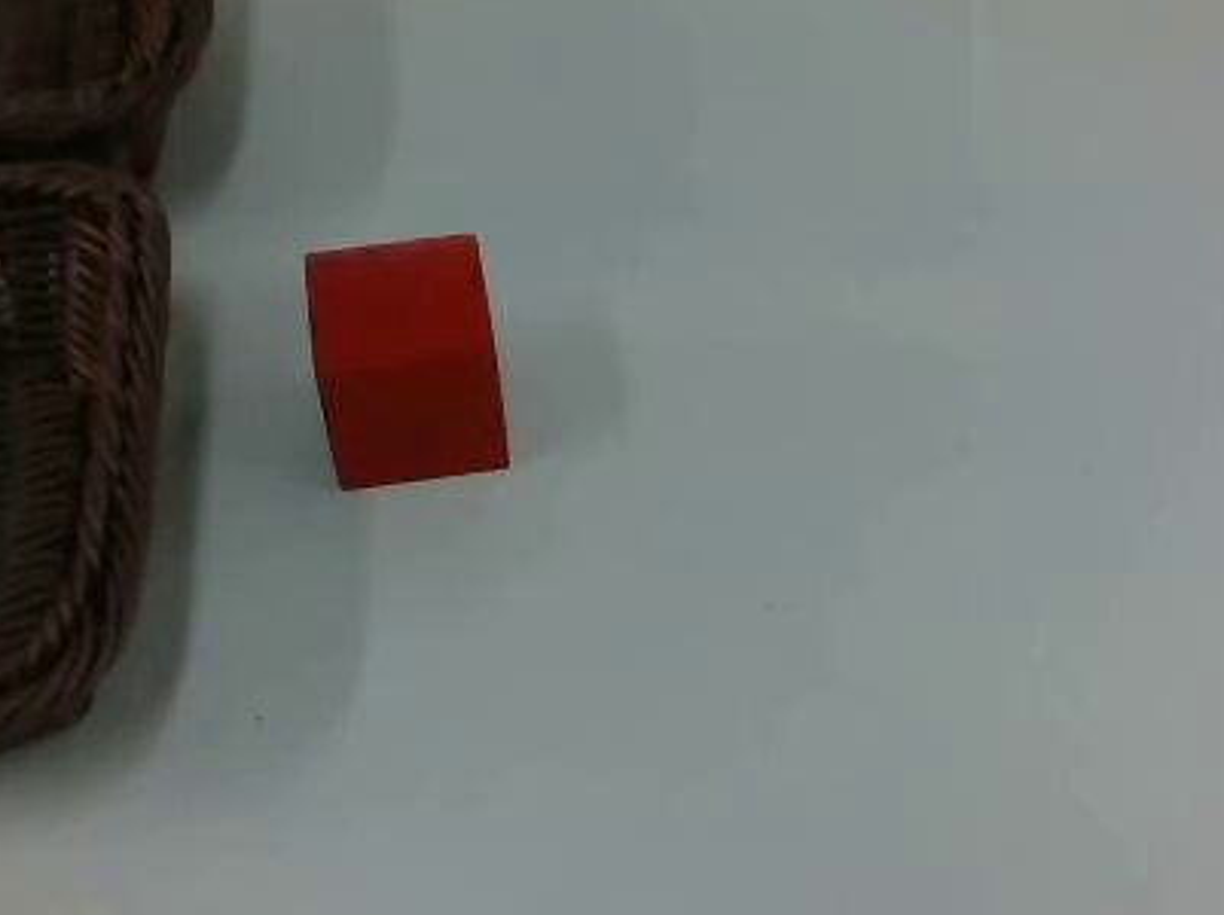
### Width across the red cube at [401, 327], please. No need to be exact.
0.05 meters

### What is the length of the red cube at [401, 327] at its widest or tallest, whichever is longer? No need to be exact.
0.07 meters

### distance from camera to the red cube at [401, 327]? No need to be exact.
0.50 meters

